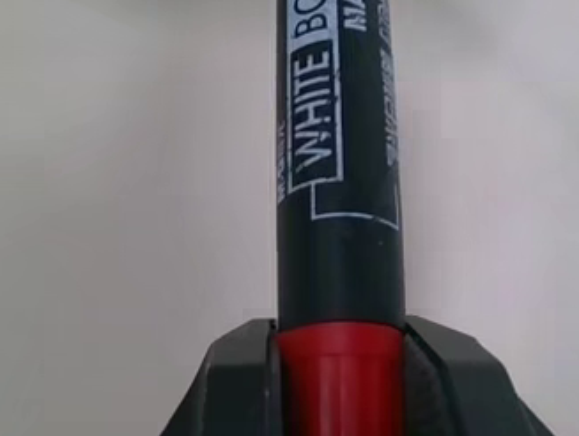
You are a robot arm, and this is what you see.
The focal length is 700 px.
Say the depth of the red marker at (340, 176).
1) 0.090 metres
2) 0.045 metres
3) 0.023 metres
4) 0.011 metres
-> 1
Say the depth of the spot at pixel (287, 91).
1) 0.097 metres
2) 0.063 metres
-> 1
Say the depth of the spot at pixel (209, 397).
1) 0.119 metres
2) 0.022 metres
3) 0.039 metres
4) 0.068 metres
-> 4
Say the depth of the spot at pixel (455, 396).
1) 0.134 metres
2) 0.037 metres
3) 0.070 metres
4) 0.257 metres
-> 3
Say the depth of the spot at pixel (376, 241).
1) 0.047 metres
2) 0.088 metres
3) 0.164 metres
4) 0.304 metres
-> 2
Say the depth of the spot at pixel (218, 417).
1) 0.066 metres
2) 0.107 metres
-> 1
